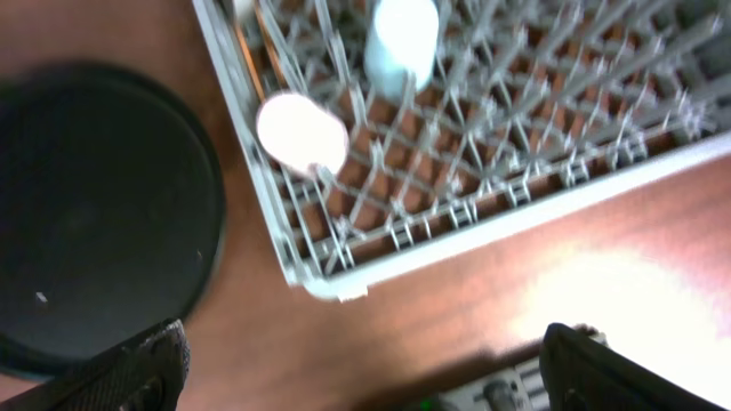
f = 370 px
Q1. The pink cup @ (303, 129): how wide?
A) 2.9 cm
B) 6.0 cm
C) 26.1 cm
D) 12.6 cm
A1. B

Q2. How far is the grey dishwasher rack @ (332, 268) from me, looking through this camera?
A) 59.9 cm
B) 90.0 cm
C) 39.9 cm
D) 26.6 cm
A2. C

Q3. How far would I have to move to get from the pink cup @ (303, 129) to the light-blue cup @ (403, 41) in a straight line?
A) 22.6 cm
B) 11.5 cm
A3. B

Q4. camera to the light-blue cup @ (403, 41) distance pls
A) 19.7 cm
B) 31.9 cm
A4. B

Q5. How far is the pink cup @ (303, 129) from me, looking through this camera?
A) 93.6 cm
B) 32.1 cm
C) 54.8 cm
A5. B

